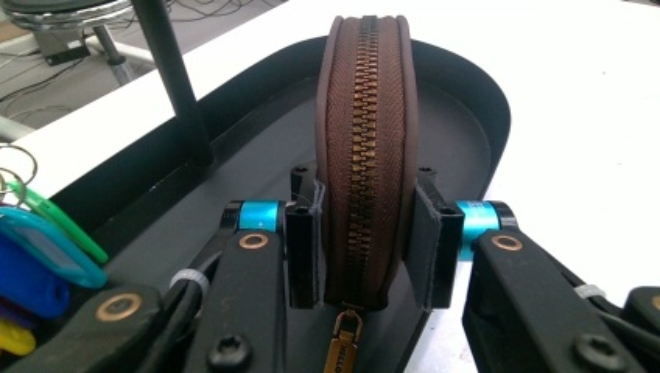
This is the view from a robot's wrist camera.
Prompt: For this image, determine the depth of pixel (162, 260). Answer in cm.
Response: 15.7

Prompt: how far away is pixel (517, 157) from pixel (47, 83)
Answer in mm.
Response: 1858

